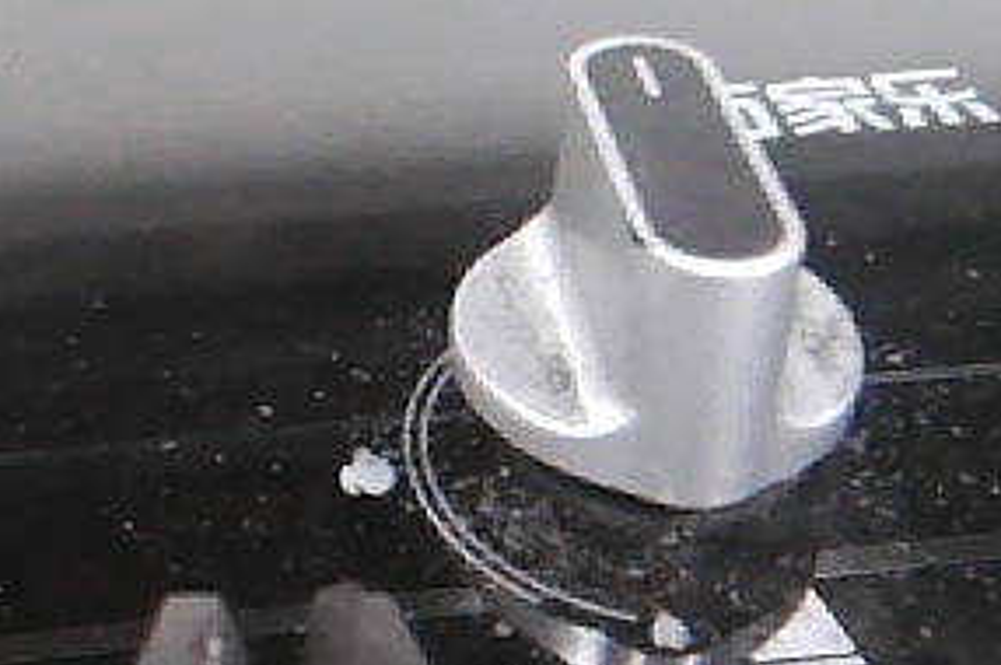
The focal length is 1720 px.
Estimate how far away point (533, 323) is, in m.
0.181
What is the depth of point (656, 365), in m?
0.164
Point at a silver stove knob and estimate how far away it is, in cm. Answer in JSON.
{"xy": [652, 344], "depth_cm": 16.3}
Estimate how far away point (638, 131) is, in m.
0.172
